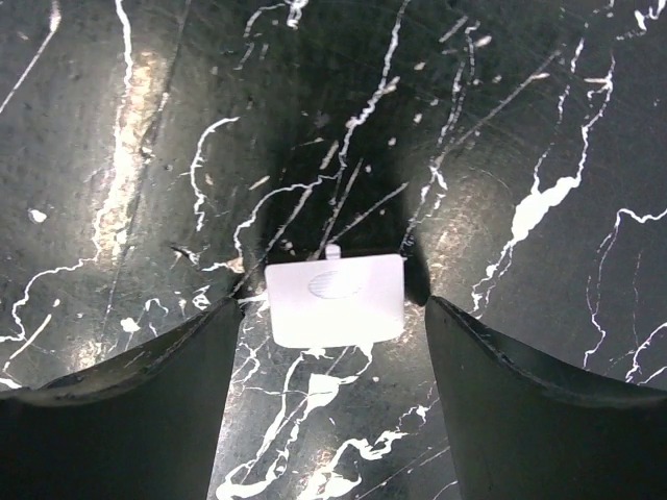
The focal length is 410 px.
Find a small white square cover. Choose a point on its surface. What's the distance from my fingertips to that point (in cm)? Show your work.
Where the fingertips would meet: pixel (332, 307), depth: about 14.9 cm
Small white square cover: pixel (331, 302), depth: about 14.6 cm
Ahead = object depth - fingertip depth = 14.6 - 14.9 = -0.3 cm
Right of the fingertips: about 0.0 cm
Down from the fingertips: about -0.2 cm
Straight-line distance = sqrt(ahead^2 + right^2 + down^2) = sqrt((-0.3)^2 + 0.0^2 + (-0.2)^2) = 0.4 cm
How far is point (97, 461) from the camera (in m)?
0.063
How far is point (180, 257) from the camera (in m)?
0.143
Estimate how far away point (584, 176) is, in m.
0.138
